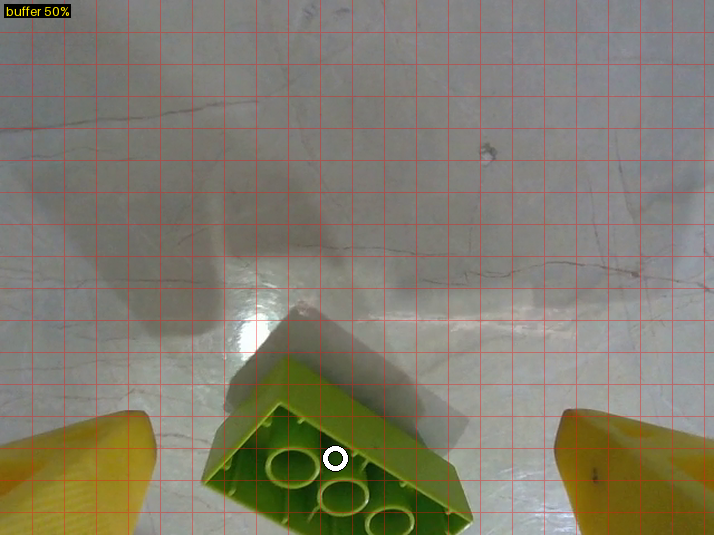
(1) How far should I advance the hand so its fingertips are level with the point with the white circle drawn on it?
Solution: 0.011 m
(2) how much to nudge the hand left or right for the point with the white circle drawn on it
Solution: left: 0.005 m
